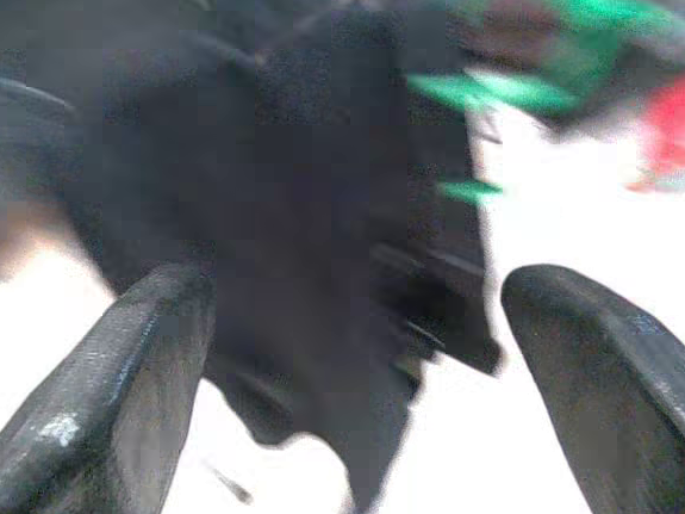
**Length of the straight line joining the surface at (636,428) and the surface at (542,338)?**
25 mm

**Length of the straight line joining the surface at (117,355) and the surface at (637,404)?**
69 mm

**Length of the straight line joining the surface at (292,499) and the surface at (610,381)?**
854 mm

**Check which of the surface at (117,355) and the surface at (542,338) is farther from the camera.**
The surface at (542,338)

**What's the range from the camera to the surface at (292,499)?**
816 mm

